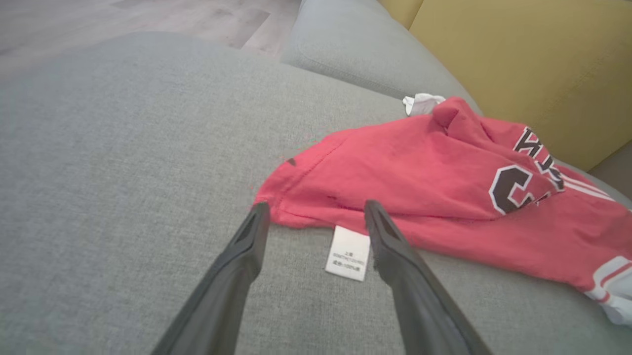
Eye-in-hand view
If this image were projected onto a see-through screen, is the white strip at [580, 189] on the right or left for viewers behind the screen?
left

If the two objects were slid sideways until they lined up along the camera's line of sight, which would block the other from view, the white strip at [580, 189] or the white label at [347, 258]?
the white label

Assuming identical actual sizes, which would cover fewer pixels: the white strip at [580, 189] or the white label at [347, 258]?
the white strip

If the white label at [347, 258] were stacked directly on top of the white strip at [580, 189], which way would the white label at [347, 258] have to shift sideways in the image: left or right?
right

Should the operator aim the camera further right or left to push the garment at [481, 201] out of the frame sooner?
left

